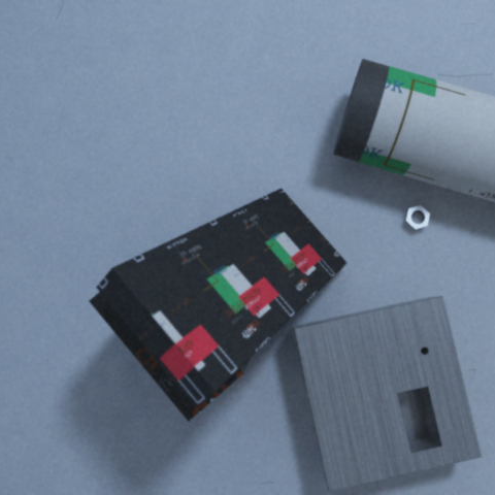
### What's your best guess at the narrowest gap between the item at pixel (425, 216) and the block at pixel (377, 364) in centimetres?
4.1 centimeters

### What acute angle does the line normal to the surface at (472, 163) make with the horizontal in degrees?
49 degrees

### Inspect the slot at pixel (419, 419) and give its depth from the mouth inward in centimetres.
2.4 centimeters

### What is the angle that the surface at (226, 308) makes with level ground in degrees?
55 degrees

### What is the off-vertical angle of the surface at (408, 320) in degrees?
90 degrees

